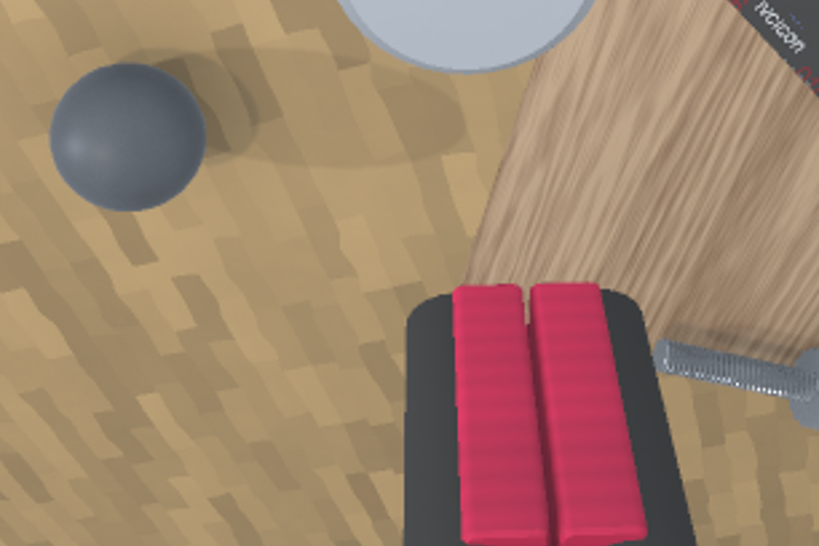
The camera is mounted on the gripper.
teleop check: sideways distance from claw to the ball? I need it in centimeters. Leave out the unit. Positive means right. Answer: -11.8
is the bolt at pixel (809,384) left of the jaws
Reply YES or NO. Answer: NO.
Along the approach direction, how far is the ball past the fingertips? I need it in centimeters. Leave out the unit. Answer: 18.7
